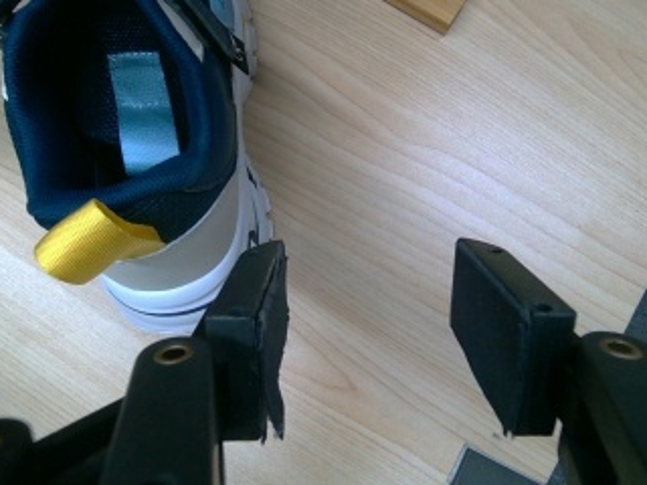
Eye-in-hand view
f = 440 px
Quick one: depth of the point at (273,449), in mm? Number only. 209
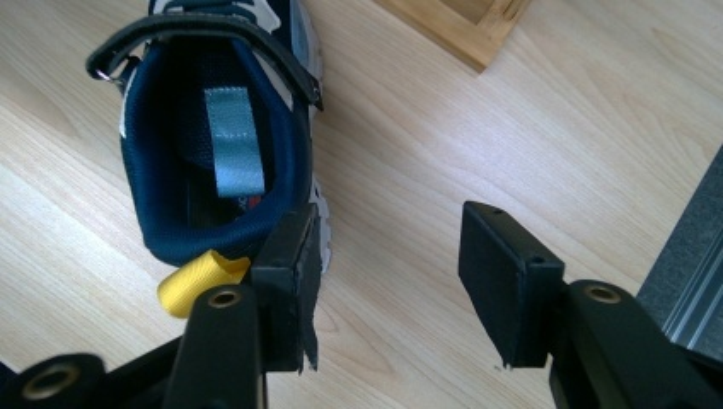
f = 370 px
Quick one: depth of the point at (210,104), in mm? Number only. 171
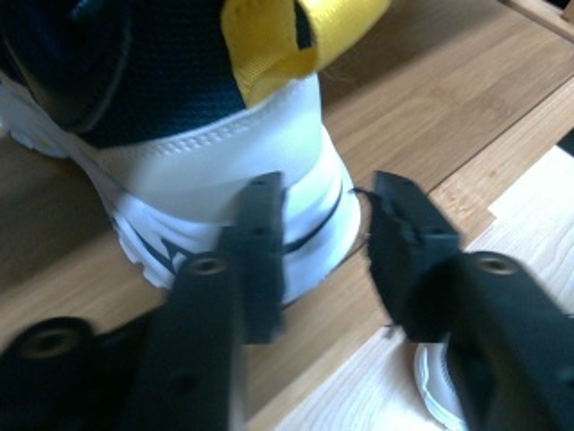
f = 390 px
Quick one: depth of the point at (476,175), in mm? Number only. 171
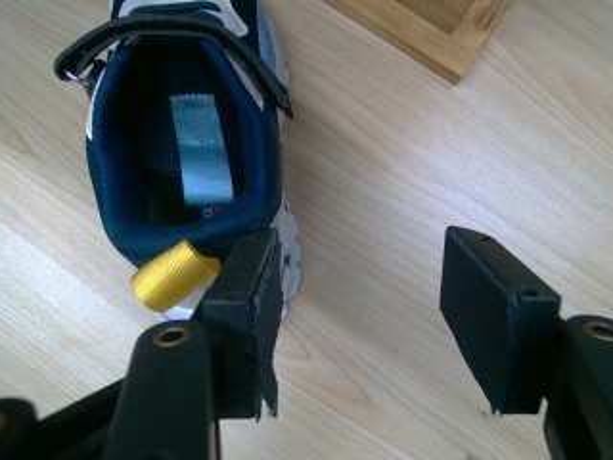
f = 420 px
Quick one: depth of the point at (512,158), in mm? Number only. 249
